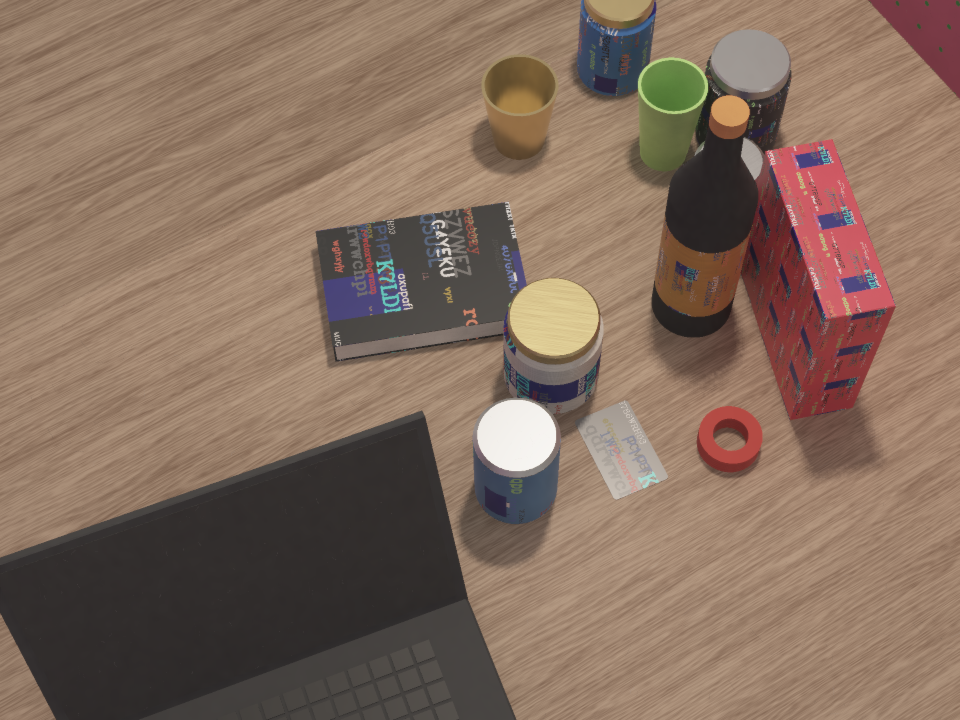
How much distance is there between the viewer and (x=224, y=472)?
57.71 inches

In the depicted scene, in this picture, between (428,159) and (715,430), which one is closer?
(715,430)

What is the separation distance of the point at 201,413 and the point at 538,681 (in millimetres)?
397

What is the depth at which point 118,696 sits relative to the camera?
1324 mm

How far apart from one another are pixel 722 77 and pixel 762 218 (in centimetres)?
15.7

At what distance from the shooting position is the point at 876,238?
1.574 metres

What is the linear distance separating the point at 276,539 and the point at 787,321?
488 mm

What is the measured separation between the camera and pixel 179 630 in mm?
1303

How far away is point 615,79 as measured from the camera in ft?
5.338

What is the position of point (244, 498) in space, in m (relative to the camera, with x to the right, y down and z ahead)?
(-0.180, 0.106, 1.243)

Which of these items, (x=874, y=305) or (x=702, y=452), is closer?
(x=874, y=305)

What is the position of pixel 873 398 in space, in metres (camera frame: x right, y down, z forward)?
(0.361, 0.035, 1.493)

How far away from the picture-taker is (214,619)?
130.8cm

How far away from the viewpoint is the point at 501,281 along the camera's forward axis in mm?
1522

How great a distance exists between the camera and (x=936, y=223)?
1.581m

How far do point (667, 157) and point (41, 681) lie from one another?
2.493ft

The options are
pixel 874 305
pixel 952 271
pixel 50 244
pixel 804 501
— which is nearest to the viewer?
pixel 874 305
